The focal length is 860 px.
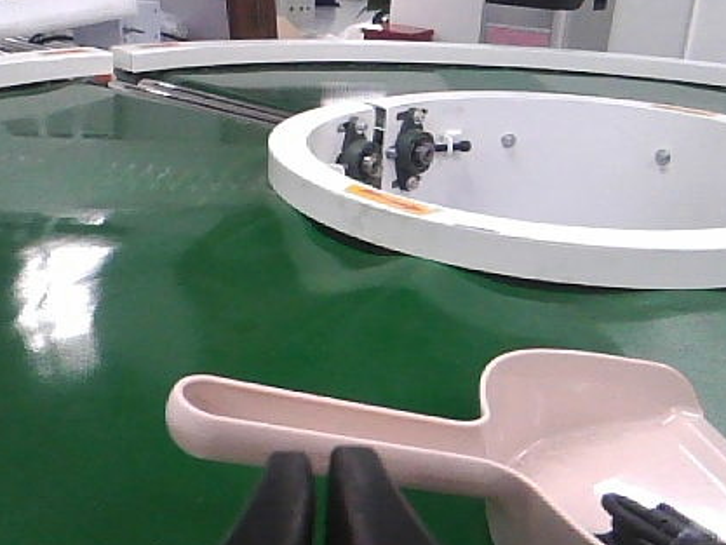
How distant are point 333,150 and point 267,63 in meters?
0.669

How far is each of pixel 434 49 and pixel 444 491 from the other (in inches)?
58.86

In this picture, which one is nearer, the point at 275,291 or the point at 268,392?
the point at 268,392

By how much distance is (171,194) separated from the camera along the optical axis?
0.787 metres

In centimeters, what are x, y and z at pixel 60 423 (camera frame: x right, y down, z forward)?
(-15.2, 7.6, 42.4)

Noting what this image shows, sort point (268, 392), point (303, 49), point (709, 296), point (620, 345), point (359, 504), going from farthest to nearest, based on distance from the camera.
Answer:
point (303, 49) > point (709, 296) > point (620, 345) > point (268, 392) > point (359, 504)

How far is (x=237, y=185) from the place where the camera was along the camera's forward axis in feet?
2.691

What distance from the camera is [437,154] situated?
3.707 ft

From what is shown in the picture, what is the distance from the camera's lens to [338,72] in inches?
61.04

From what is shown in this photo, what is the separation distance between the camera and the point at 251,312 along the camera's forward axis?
0.563m

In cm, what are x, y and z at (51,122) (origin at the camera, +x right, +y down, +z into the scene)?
(-37.8, -18.2, 103.5)

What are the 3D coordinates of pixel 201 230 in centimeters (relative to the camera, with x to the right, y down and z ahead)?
(-13.3, -3.4, 70.0)

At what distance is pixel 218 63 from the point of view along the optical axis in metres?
1.478

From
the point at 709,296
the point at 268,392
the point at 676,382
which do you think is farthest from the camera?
the point at 709,296

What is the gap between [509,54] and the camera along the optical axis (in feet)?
5.629

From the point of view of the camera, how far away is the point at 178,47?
144.1 centimetres

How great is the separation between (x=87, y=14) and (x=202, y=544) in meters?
1.586

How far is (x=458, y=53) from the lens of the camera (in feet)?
5.605

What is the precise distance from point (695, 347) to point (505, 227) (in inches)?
6.17

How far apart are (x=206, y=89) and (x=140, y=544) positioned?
3.410 feet

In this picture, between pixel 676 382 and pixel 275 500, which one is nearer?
pixel 275 500

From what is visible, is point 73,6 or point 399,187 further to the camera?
point 73,6

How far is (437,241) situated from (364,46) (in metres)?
1.098
